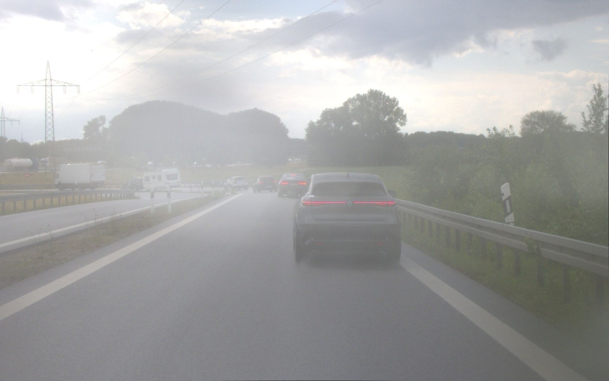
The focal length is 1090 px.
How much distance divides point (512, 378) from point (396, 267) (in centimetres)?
866

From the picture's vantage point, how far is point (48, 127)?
15231 mm

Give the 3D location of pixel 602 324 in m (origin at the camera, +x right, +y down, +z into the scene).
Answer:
(2.88, 1.32, 10.44)

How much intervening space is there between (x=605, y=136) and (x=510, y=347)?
1350 centimetres

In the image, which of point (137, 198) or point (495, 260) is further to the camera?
point (137, 198)

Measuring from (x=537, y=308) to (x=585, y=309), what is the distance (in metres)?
0.59

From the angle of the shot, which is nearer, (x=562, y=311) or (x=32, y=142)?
(x=562, y=311)

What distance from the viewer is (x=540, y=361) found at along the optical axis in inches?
348

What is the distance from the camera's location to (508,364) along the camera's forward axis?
8.62m

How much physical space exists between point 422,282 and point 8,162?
5.98 meters

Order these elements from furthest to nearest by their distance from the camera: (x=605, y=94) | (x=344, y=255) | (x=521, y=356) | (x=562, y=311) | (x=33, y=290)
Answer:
(x=605, y=94) > (x=344, y=255) > (x=33, y=290) > (x=562, y=311) > (x=521, y=356)

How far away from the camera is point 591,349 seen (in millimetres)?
9592

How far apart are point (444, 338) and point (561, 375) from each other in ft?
6.25

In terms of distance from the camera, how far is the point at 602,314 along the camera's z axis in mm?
10863

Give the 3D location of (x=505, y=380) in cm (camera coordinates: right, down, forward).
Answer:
(150, 143, 805)

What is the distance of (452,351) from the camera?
934cm

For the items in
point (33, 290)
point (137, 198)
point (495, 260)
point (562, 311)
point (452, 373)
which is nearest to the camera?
point (452, 373)

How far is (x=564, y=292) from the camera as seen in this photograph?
13.4m

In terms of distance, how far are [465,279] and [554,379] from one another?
25.4 ft

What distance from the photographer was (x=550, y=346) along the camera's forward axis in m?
9.47

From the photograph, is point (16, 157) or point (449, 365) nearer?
point (449, 365)

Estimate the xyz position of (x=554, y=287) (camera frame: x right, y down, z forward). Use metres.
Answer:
(3.25, 1.30, 14.03)

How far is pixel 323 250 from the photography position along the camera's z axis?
16815mm
